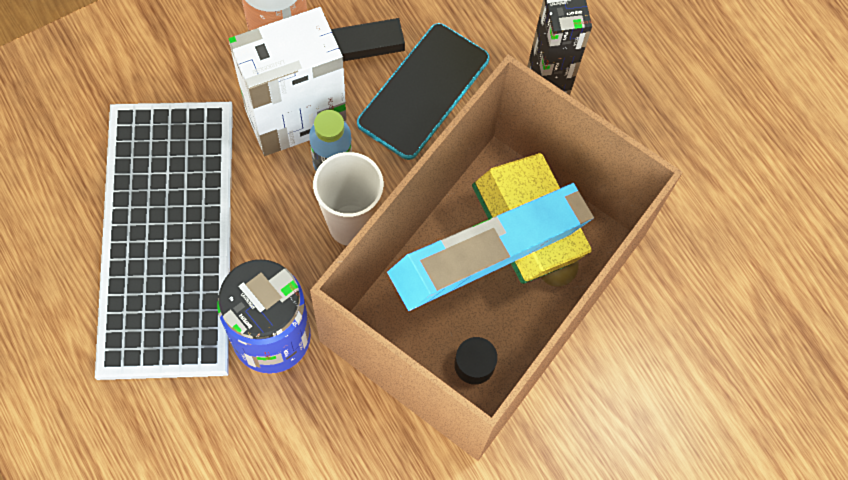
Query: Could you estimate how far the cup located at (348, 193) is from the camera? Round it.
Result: The cup located at (348, 193) is at a depth of 1.22 meters.
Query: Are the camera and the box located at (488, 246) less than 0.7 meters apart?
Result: no
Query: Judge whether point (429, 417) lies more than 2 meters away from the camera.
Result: no
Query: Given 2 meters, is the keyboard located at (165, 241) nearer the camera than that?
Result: yes
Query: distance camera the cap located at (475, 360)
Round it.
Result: The camera depth at the cap located at (475, 360) is 1.16 meters.
